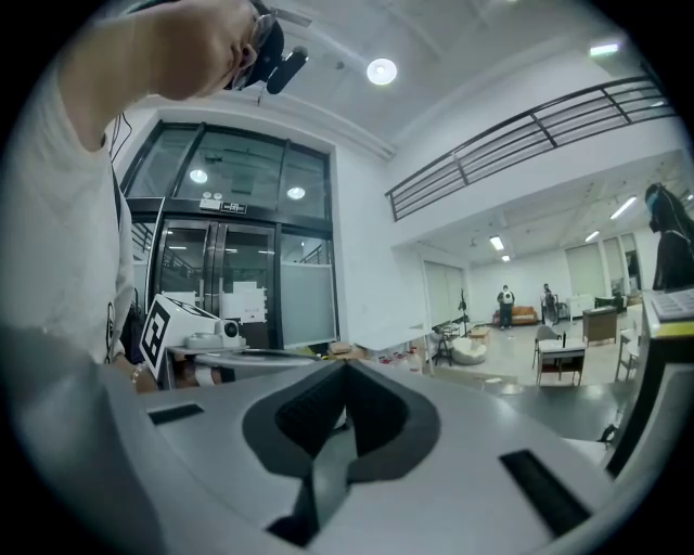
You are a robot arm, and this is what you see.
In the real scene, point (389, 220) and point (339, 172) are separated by 1.46 m, point to point.
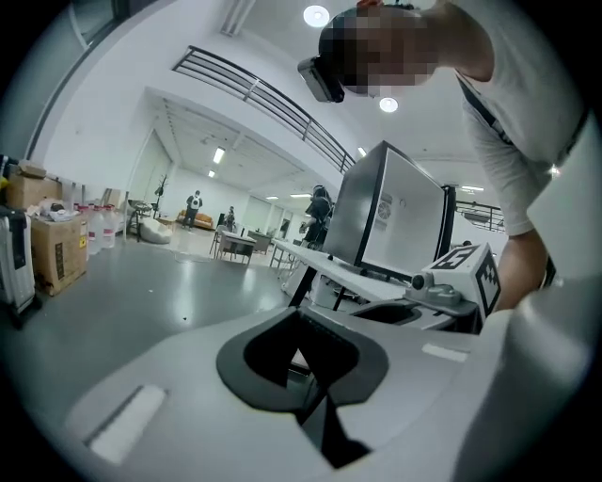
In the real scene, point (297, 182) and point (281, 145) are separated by 2.04 m, point to point.
